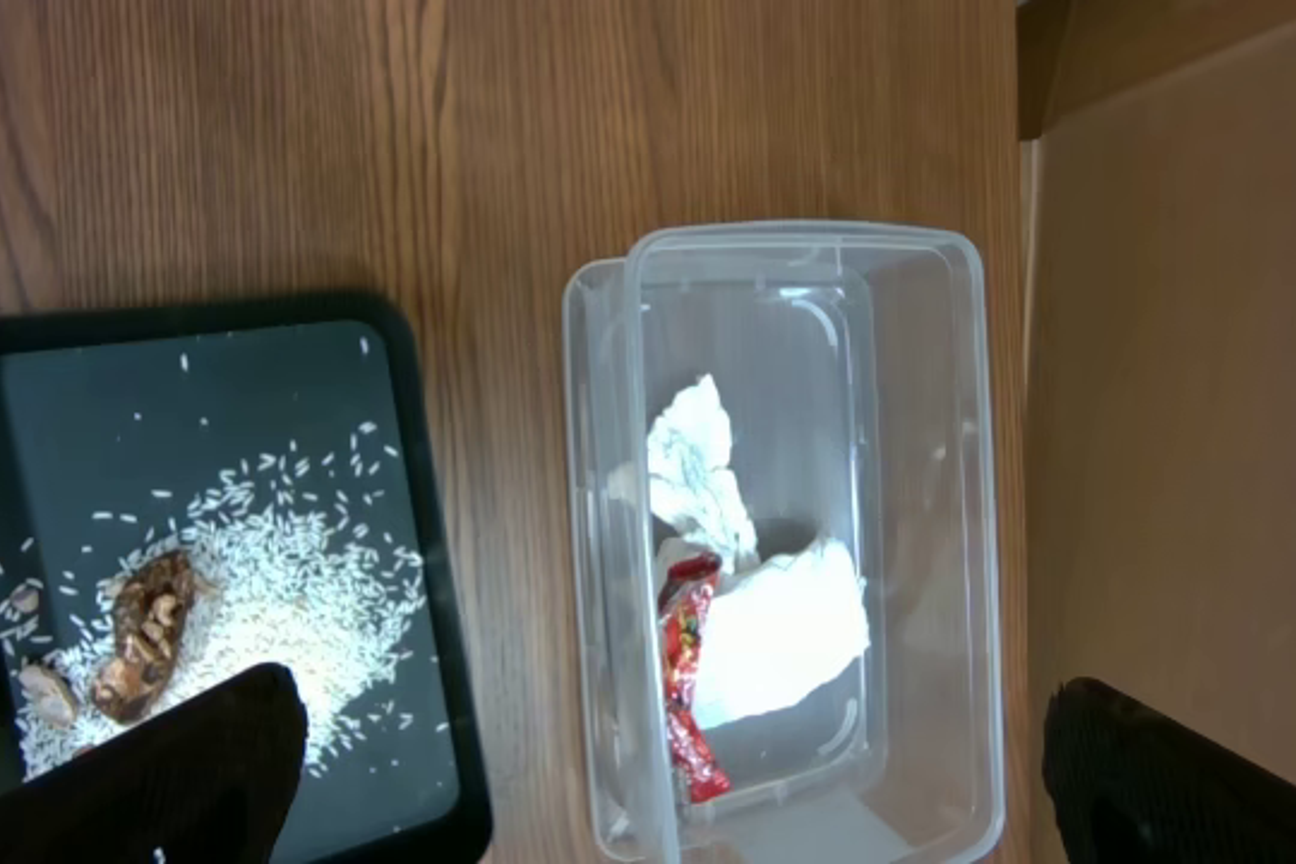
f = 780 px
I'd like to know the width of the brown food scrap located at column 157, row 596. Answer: Looks like 27 millimeters.
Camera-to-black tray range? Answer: Maybe 316 millimeters.
